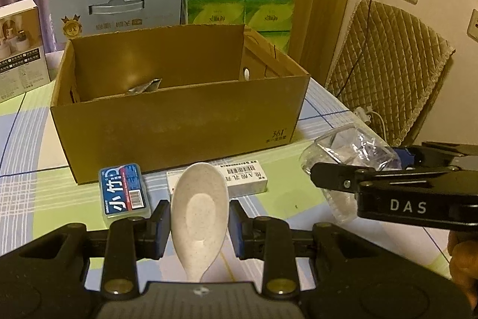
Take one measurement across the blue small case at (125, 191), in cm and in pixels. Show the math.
True size ≈ 5.3 cm
Endpoints: (101, 195), (145, 188)
Size in the image = √((145 - 101)² + (195 - 188)²) = 45 px
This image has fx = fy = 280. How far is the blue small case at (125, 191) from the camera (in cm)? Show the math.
Depth = focal length · true size / size in the image = 280 · 5.3 / 45 = 33.0 cm
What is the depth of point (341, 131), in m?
0.21
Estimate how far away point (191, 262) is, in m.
0.14
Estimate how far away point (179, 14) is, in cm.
55.4
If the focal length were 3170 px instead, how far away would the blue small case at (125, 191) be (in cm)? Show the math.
Depth = focal length · true size / size in the image = 3170 · 5.3 / 45 = 373.4 cm
